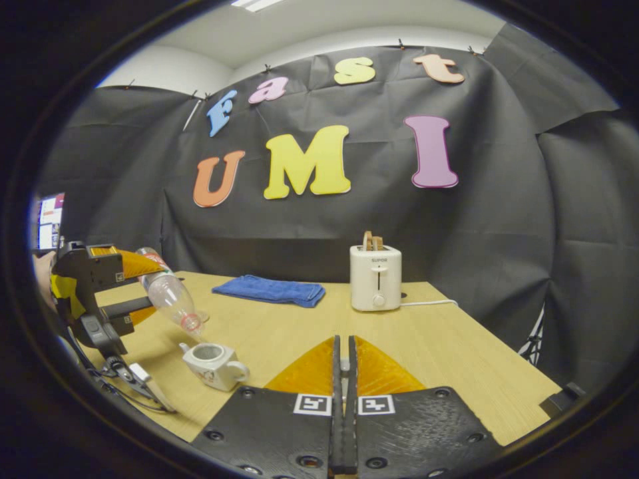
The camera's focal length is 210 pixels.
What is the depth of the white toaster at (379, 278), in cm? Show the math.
True span ≈ 12.1 cm
Opposite edges: (350, 278), (401, 278)
Span in the image = 401 − 350 = 51 px
Depth = focal length × true span ÷ span in the image = 210 × 12.1 ÷ 51 = 49.8 cm
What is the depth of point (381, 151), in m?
0.67
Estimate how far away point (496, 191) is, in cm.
54.1
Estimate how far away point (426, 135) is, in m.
0.58
